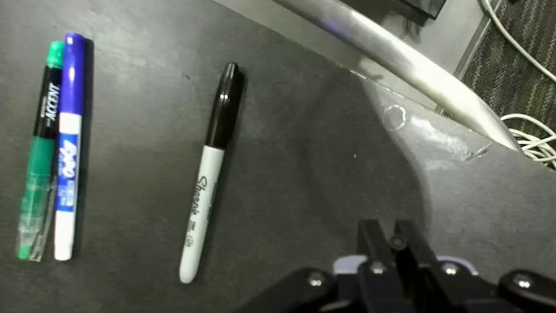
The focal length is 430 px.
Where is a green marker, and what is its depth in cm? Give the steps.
Pixel: (36, 209)
Edge pixels: (28, 259), (62, 42)
Size in the image = sqrt((62 - 28)^2 + (259 - 42)^2) = 220 px
True size ≈ 13.3 cm
Distance from the camera = focal length * true size / size in the image = 430 * 13.3 / 220 = 26.0 cm
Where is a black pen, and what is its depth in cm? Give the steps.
Pixel: (233, 79)
Edge pixels: (183, 282), (236, 64)
Size in the image = sqrt((236 - 183)^2 + (282 - 64)^2) = 224 px
True size ≈ 13.4 cm
Distance from the camera = focal length * true size / size in the image = 430 * 13.4 / 224 = 25.7 cm
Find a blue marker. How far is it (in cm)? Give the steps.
Pixel: (72, 76)
Edge pixels: (65, 260), (74, 33)
Size in the image = sqrt((74 - 65)^2 + (260 - 33)^2) = 227 px
True size ≈ 13.6 cm
Distance from the camera = focal length * true size / size in the image = 430 * 13.6 / 227 = 25.8 cm
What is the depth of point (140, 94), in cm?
25.9
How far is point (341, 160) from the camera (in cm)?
26.2
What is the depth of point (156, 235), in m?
0.27
